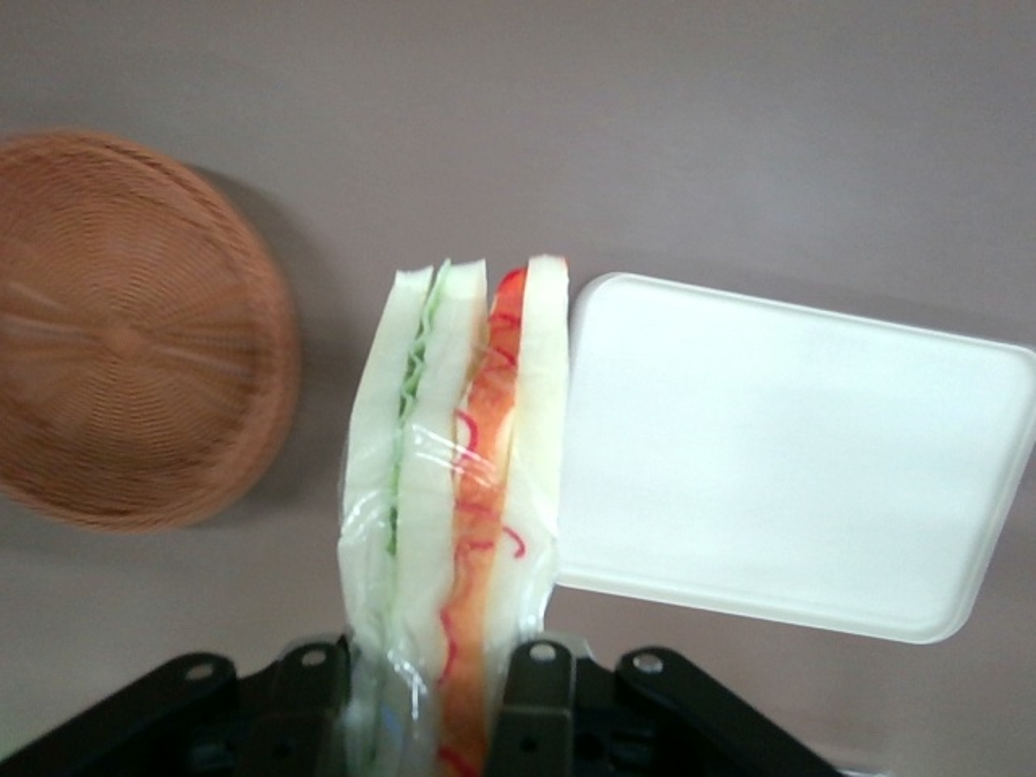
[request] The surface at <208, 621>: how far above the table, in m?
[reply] 0.000 metres
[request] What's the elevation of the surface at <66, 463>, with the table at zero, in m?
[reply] 0.023 metres
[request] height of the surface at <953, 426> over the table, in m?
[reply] 0.000 metres
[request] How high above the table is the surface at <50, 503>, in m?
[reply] 0.051 metres
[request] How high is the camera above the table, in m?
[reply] 0.499 metres
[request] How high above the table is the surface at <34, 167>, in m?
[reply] 0.046 metres
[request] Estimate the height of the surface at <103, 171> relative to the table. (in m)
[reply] 0.039 metres
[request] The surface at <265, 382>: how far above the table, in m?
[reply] 0.027 metres
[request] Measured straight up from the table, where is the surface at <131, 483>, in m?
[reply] 0.027 metres
